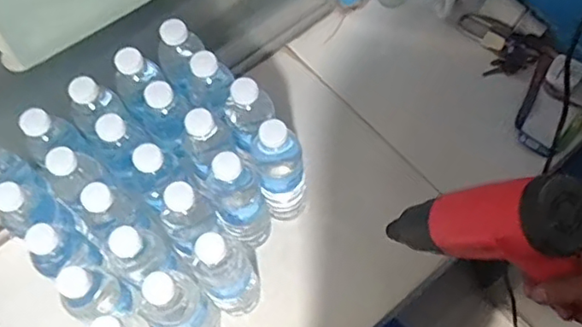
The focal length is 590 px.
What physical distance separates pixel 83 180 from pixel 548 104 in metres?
0.68

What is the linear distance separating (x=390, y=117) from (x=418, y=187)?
127mm

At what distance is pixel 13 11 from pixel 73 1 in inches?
2.74

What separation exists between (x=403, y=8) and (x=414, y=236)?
1.573 feet

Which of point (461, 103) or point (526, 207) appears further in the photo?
point (461, 103)

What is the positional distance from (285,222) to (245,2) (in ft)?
1.28

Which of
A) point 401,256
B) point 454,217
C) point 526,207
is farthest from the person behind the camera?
point 401,256

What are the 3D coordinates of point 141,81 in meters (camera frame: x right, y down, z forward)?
(-0.180, -0.098, 0.726)

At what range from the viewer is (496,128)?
2.871 feet

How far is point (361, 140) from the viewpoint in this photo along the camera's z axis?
0.88 m

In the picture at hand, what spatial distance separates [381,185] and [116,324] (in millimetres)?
427

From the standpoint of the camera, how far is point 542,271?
52.7 cm

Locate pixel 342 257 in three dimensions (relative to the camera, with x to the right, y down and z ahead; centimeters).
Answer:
(7.2, 13.1, 81.4)

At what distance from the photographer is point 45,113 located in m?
0.68

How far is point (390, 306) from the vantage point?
782 mm

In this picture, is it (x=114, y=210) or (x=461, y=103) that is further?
(x=461, y=103)

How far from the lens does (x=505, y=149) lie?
858mm

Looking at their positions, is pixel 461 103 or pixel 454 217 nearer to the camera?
pixel 454 217

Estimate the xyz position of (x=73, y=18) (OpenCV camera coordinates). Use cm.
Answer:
(-24.5, -16.4, 68.9)

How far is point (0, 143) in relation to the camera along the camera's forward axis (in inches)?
27.83

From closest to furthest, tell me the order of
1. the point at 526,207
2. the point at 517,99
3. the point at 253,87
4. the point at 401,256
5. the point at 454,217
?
the point at 526,207 < the point at 454,217 < the point at 253,87 < the point at 401,256 < the point at 517,99

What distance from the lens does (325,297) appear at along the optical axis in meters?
0.79

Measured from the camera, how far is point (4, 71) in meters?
0.69
